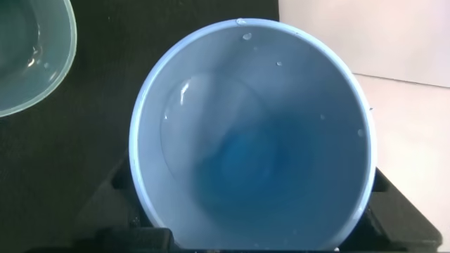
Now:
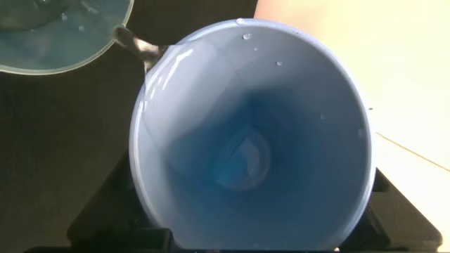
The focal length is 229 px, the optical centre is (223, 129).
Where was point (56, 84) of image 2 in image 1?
[89, 127]
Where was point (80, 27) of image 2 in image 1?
[46, 62]
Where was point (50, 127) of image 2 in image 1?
[95, 167]
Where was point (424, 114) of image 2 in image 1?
out of view
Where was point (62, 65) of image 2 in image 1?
[23, 101]
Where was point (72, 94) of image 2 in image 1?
[106, 133]
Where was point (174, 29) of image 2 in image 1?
hidden
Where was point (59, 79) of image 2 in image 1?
[90, 122]
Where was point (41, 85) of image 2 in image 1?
[76, 131]
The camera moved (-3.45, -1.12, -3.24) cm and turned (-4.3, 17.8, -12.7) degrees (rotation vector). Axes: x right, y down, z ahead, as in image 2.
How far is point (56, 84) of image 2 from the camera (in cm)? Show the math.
In image 1: (89, 127)
Lens distortion: small
With the camera's turn undone = (89, 127) rotated by (4.3, -17.8, 12.7) degrees = (-26, 59)
Shift in x = -26 - 56 = -82 px
Pixels from centre = -26 - 223 = -249 px
Depth = (focal length * move right - pixels from centre * move ahead) / shift = (229 * (-3.45) - (-249) * (-3.24)) / (-82) = (-790.05 - 806.76) / (-82) = -1596.81 / (-82) = 19.5 cm
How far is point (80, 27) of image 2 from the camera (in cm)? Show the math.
In image 1: (46, 62)
Lens distortion: small
With the camera's turn undone = (46, 62) rotated by (4.3, -17.8, 12.7) degrees = (-87, -52)
Shift in x = -87 - 80 = -167 px
Pixels from centre = -87 - 223 = -310 px
Depth = (focal length * move right - pixels from centre * move ahead) / shift = (229 * (-3.45) - (-310) * (-3.24)) / (-167) = (-790.05 - 1004.4) / (-167) = -1794.45 / (-167) = 10.7 cm
